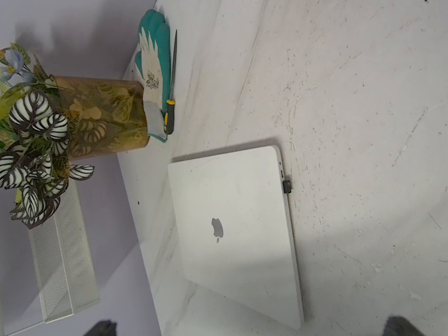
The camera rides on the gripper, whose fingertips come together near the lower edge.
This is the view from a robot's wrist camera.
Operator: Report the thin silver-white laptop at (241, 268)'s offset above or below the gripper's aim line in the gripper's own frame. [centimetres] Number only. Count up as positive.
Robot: -24.5
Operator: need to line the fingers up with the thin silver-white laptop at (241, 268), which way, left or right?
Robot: left
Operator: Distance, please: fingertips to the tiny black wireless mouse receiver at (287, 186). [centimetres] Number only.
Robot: 27.7
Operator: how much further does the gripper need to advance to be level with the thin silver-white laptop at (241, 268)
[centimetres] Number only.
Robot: 27.4
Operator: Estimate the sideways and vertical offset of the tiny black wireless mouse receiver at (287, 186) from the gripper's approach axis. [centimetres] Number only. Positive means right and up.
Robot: [4.5, -10.2]
